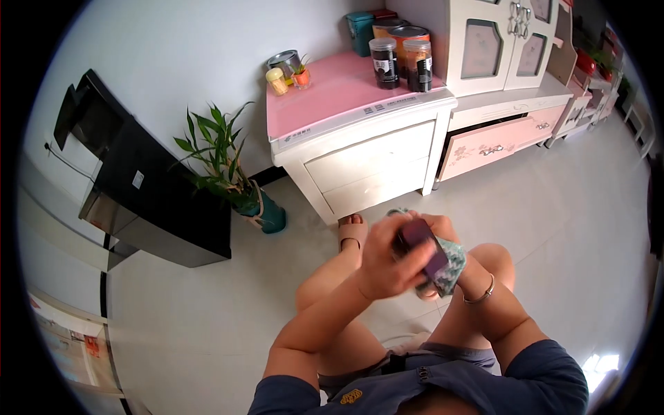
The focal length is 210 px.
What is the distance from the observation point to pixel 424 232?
196mm

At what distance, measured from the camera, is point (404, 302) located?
0.65m

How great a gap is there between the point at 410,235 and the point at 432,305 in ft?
1.99

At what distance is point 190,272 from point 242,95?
82.3 centimetres

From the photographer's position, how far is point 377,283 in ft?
0.76

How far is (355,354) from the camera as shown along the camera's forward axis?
0.36 metres

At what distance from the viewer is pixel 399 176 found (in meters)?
0.66

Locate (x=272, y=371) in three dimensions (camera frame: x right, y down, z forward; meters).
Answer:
(-0.095, 0.227, 0.218)

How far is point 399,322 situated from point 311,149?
63.0 centimetres

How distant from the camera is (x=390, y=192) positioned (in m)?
0.73

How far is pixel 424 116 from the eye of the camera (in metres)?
0.44

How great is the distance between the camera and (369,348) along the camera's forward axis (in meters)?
0.38

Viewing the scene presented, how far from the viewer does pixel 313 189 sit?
576 mm

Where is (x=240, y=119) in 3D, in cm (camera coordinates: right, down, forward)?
(-34.3, -29.9, 61.3)

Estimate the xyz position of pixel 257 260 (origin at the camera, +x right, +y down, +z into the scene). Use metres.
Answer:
(-0.393, 0.244, 0.914)

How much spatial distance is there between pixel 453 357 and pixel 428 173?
0.57 m
